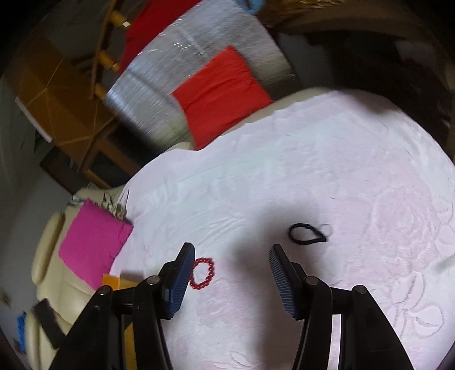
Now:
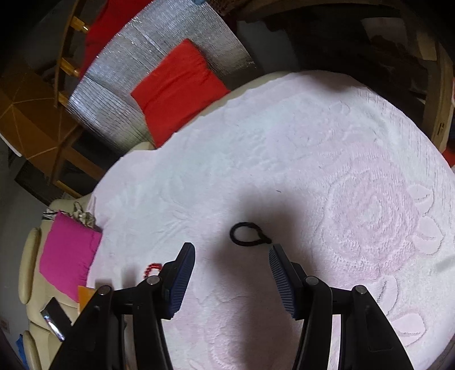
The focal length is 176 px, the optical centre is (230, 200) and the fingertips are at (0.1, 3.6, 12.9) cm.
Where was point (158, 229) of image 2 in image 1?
[207, 225]
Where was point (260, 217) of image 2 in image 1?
[315, 219]
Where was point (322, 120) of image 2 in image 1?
[367, 139]
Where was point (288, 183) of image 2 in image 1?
[340, 192]
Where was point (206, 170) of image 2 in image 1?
[260, 174]
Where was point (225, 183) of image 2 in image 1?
[281, 187]
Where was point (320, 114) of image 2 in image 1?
[365, 133]
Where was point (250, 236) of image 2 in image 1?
[307, 235]
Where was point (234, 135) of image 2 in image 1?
[286, 145]
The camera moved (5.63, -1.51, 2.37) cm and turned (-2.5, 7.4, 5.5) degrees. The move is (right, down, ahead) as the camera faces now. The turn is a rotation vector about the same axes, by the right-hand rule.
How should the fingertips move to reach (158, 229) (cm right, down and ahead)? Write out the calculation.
Same point in image 1: (207, 225)
Lens distortion: too large to triangulate
Estimated depth ~ 33.1 cm
Right of the camera ~ -14.5 cm
Down from the camera ~ 5.8 cm
Offset = (right, down, depth) - fingertips = (-14.5, 5.8, 33.1) - (0.1, 3.6, 12.9) = (-14.6, 2.2, 20.2) cm
Is that point where the fingertips would close? no
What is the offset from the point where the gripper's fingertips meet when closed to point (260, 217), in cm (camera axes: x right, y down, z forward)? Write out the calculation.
Same point in image 1: (315, 219)
Lens distortion: too large to triangulate
Estimated depth ~ 22.1 cm
Right of the camera = (x - centre x) * depth / focal length = (260 - 230) * 22.1 / 176 = 3.8 cm
Down from the camera = (y - centre y) * depth / focal length = (217 - 200) * 22.1 / 176 = 2.1 cm
Offset = (right, down, depth) - fingertips = (3.8, 2.1, 22.1) - (0.1, 3.6, 12.9) = (3.7, -1.5, 9.2) cm
Is that point where the fingertips would close? no
